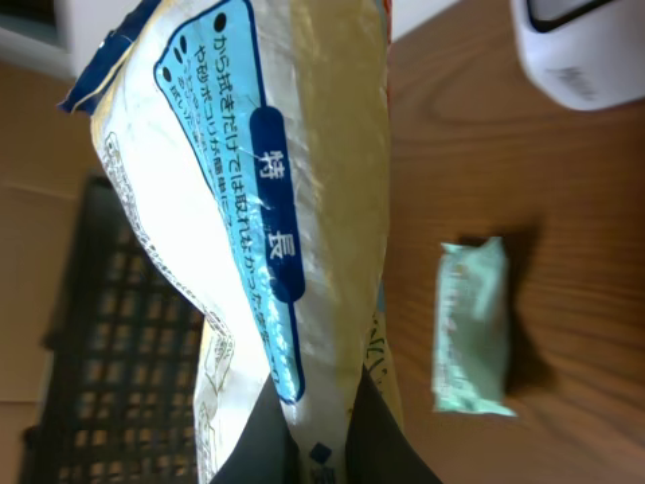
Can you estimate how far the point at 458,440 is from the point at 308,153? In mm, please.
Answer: 311 mm
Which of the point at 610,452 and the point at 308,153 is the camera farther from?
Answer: the point at 610,452
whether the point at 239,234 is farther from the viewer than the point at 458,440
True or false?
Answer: false
